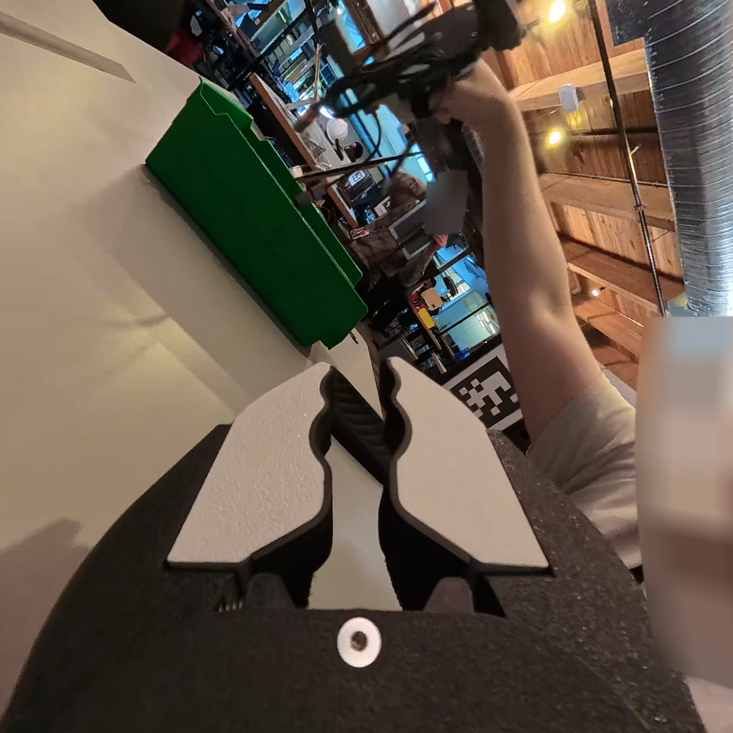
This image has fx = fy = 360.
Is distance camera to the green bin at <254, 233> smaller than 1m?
Yes.
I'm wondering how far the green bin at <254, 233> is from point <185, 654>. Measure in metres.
0.427m.
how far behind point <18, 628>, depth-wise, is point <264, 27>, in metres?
5.049m.
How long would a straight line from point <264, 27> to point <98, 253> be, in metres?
6.731m.
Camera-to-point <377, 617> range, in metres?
0.049m.
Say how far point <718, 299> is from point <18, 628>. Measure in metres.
3.784m.
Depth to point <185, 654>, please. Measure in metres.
0.045m.
